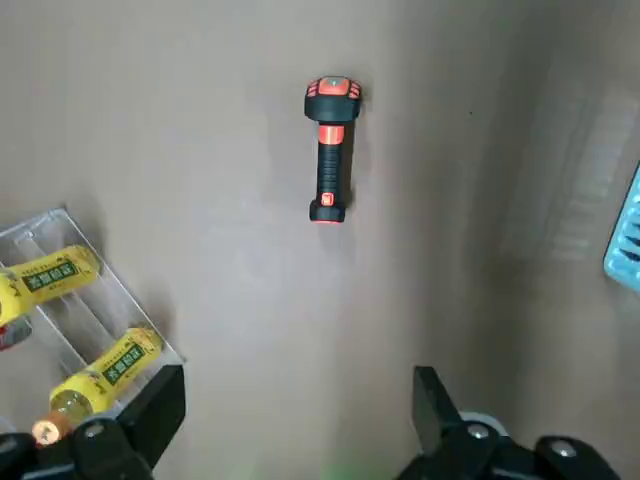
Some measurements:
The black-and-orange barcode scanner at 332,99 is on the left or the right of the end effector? right
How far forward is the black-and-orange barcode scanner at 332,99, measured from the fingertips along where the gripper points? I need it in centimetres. 33.0
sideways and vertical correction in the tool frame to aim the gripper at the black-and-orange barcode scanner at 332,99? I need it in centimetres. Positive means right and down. [1.5, -18.4]
